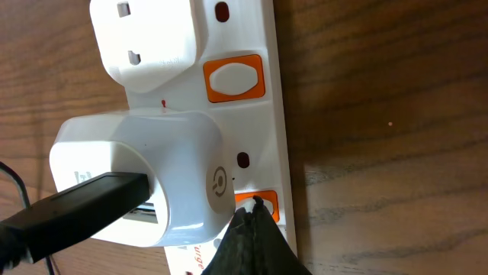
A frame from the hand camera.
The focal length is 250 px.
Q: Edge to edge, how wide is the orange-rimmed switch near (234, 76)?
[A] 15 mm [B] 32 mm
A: [A] 15 mm
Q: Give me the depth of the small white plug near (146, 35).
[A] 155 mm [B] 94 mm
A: [B] 94 mm
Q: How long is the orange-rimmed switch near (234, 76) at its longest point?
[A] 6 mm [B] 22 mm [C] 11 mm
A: [B] 22 mm
